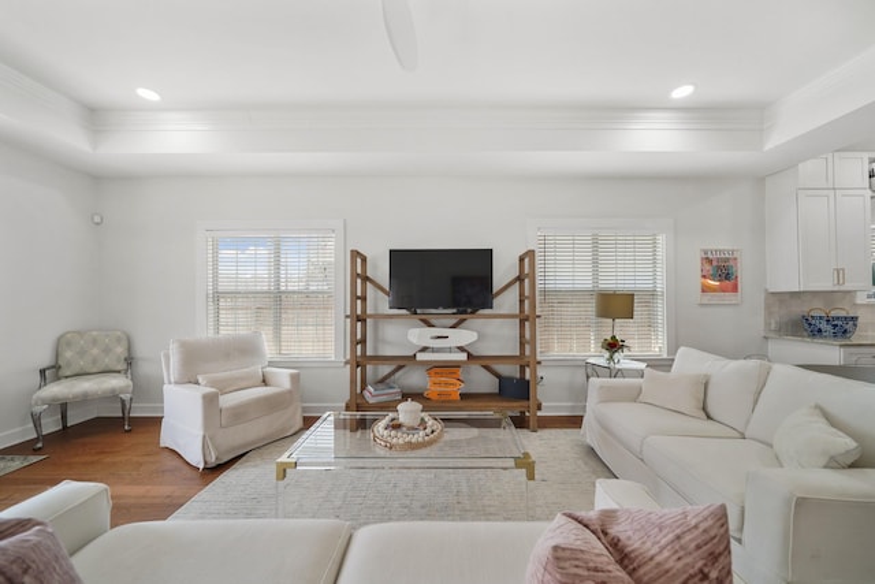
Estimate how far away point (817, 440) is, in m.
1.518
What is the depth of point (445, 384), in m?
3.391
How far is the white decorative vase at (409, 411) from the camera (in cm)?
220.3
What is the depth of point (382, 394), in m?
3.305
